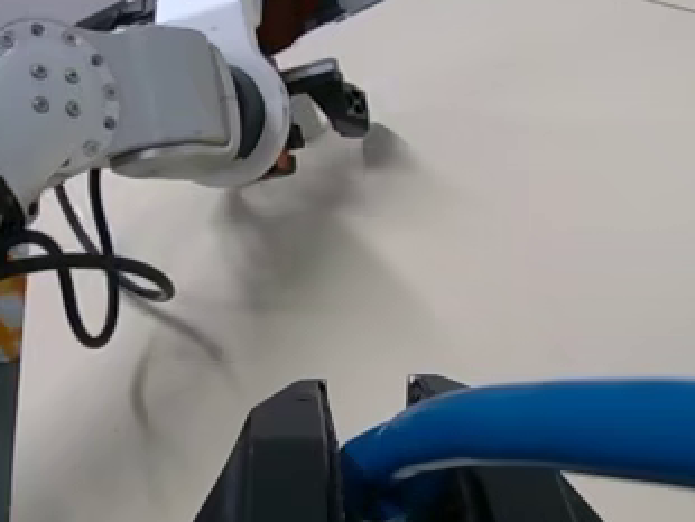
(1) Is the spot at [413, 431] nearer the camera than the spot at [350, 200], or is it the reverse?
Solution: Should be the spot at [413, 431].
(2) Is the spot at [467, 406] or is the spot at [451, 254] the farther one from the camera?
Solution: The spot at [451, 254] is the more distant one.
(3) Which is farther out, the spot at [393, 520] or the spot at [182, 160]?
Solution: I'd go with the spot at [182, 160].
(4) How far from the spot at [63, 460] is the spot at [467, 406]?
Solution: Around 30.8 centimetres, point to point.
(5) Where along the depth axis is the spot at [63, 460], counting from the camera?
Solution: I'd say 33.8 centimetres.
